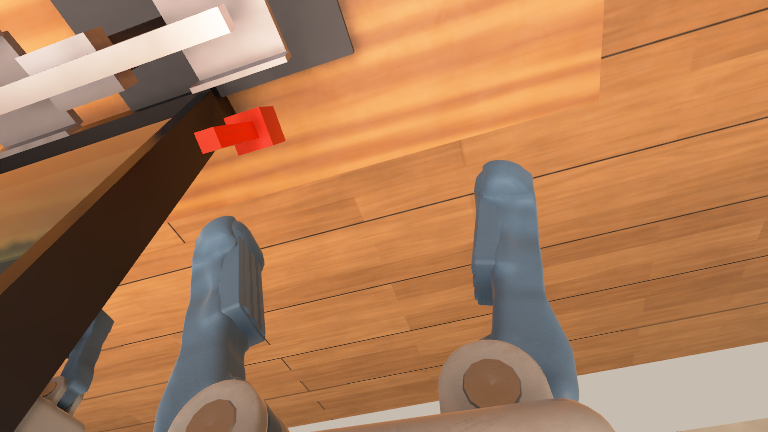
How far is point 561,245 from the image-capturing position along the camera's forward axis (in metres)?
1.787

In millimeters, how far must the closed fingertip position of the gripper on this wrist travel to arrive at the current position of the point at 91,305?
225

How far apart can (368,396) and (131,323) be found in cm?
154.1

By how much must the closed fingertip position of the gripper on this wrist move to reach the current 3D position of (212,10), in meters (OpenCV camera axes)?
(-0.091, -0.117, 0.088)

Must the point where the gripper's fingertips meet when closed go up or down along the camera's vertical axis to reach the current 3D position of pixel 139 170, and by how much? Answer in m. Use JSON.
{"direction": "up", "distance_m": 0.038}

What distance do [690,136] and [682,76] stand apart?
0.274 m

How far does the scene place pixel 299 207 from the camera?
1601 millimetres

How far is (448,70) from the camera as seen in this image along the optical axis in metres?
0.480

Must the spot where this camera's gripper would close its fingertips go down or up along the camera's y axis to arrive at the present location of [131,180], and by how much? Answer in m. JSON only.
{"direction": "up", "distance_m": 0.028}

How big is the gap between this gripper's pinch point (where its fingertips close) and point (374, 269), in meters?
1.739

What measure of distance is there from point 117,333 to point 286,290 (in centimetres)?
103.8

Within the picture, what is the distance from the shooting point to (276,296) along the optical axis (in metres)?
1.935

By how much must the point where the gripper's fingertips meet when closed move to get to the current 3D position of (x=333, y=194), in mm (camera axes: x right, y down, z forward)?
(-206, -90, 1444)

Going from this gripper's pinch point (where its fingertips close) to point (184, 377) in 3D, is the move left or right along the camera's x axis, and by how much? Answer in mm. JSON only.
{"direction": "left", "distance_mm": 35}

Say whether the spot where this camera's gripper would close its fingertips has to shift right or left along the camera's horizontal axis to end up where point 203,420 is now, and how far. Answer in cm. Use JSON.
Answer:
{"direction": "left", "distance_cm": 2.6}

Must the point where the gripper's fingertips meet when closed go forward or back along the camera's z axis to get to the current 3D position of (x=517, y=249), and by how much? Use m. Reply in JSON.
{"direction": "back", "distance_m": 0.037}

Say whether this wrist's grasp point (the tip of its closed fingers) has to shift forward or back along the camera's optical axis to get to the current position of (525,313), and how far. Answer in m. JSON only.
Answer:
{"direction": "back", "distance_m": 0.050}

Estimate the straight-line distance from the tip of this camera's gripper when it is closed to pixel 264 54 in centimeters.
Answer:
20.1

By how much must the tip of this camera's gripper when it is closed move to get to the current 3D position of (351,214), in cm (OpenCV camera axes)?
(-13.6, -0.6, 151.0)

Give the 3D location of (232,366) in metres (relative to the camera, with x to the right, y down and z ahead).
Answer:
(-0.034, 0.034, 0.084)
